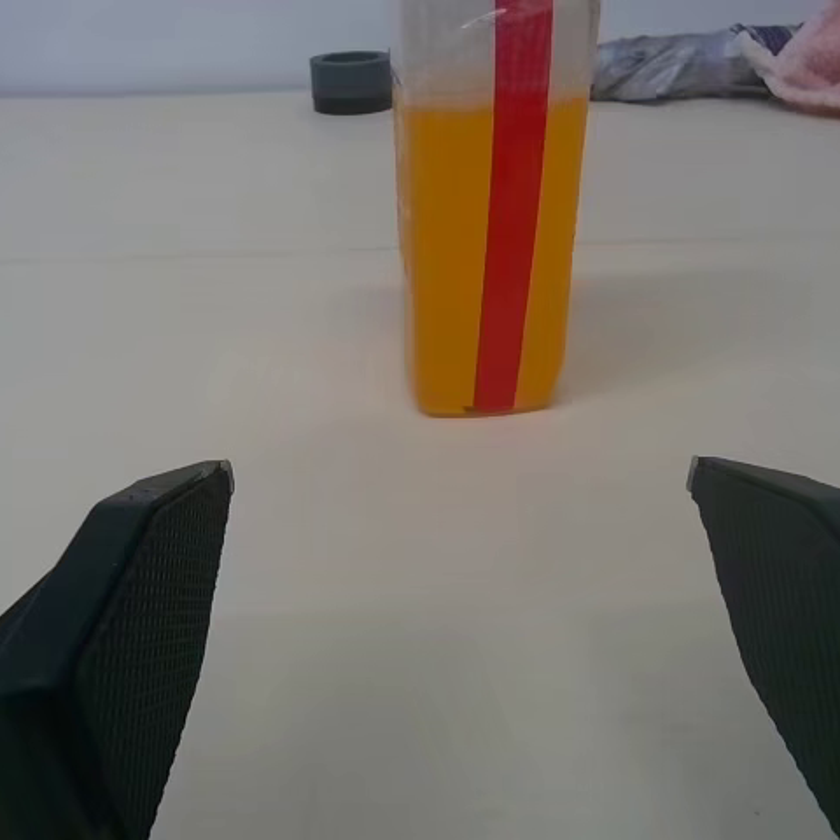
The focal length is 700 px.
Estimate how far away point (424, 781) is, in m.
0.11
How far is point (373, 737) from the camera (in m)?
0.12
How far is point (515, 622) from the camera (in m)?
0.14
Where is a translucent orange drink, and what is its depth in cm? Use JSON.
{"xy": [448, 261], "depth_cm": 17.6}
